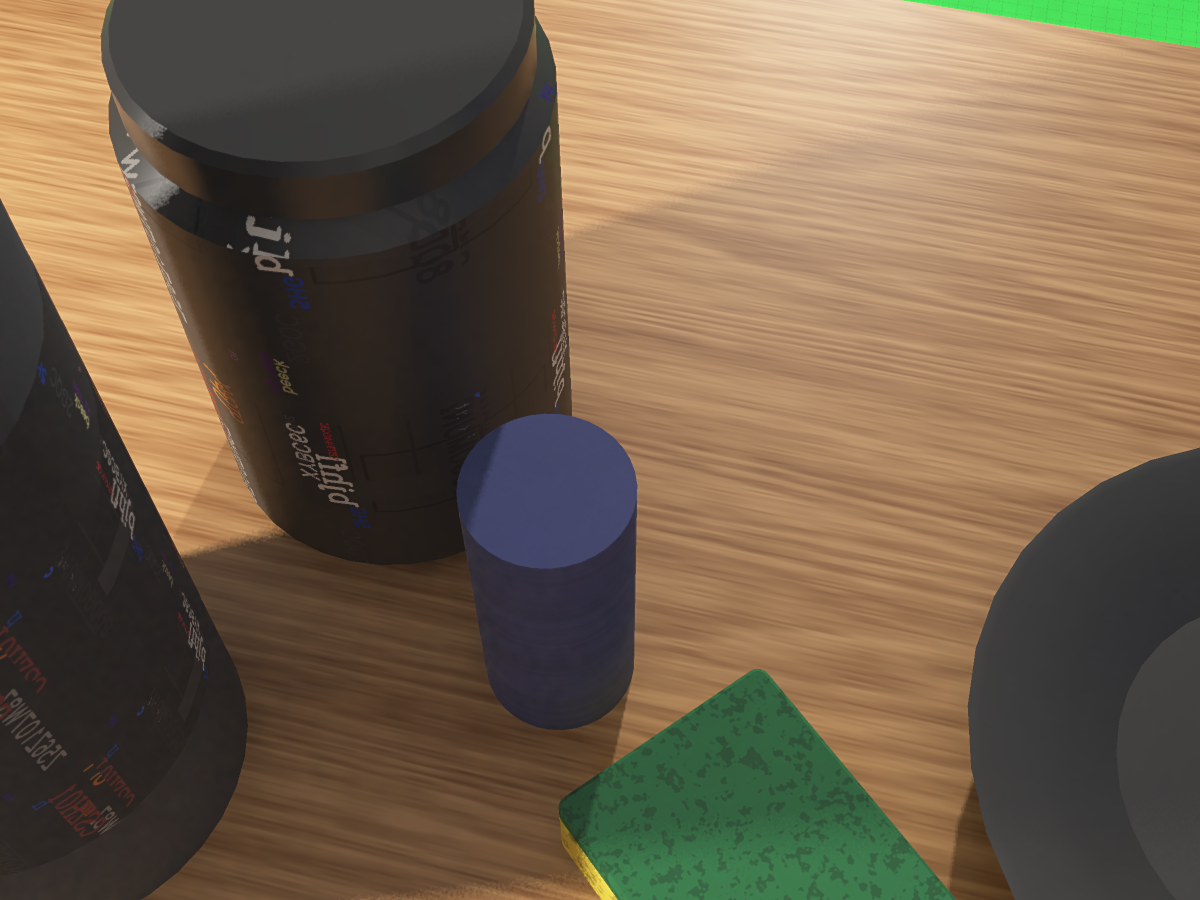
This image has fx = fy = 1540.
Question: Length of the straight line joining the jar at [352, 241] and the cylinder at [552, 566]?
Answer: Close to 73 mm.

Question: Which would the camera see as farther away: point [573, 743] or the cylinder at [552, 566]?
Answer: Point [573, 743] is further.

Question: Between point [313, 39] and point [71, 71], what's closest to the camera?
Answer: Point [313, 39], I think.

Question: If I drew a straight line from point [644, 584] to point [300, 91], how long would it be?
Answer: My estimate is 161 mm.

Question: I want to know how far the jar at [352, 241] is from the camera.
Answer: Depth: 284 mm.

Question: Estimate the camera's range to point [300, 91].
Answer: It's 280 mm away.

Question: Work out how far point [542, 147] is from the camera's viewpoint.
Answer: Somewhere near 302 mm.

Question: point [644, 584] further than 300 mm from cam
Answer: yes

